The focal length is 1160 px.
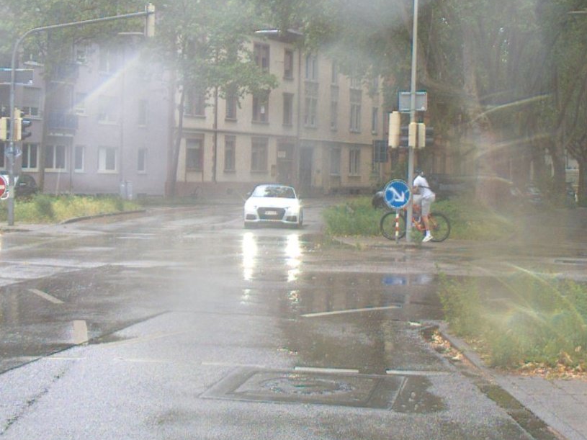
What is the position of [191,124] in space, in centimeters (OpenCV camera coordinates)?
(-657, -581, 7440)

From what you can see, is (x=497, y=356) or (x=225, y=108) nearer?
(x=497, y=356)

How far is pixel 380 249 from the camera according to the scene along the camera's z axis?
91.1 ft

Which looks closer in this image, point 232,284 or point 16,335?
point 232,284

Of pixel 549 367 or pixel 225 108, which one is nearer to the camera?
pixel 549 367

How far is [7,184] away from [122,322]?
19.3 metres

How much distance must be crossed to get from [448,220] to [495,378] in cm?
2169

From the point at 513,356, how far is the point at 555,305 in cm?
186

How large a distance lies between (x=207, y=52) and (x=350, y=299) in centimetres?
3790

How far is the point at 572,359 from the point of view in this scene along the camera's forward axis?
944 cm

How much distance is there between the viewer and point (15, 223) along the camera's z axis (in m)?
29.7

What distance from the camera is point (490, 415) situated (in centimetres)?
762

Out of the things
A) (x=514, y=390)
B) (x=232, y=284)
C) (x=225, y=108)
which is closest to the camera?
(x=514, y=390)

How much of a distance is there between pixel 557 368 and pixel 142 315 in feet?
14.8

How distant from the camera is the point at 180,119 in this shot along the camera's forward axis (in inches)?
2887

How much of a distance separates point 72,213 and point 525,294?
27563mm

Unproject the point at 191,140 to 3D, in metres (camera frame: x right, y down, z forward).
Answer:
(-6.62, -4.92, 75.05)

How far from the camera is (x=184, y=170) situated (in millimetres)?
73942

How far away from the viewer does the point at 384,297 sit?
2778cm

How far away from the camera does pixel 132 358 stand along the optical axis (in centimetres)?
913

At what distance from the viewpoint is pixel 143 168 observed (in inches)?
2793

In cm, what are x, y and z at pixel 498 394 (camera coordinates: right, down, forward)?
(163, 133, 943)

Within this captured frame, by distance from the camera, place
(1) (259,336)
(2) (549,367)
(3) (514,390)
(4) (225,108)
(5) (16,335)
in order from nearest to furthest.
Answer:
(3) (514,390) < (2) (549,367) < (1) (259,336) < (5) (16,335) < (4) (225,108)
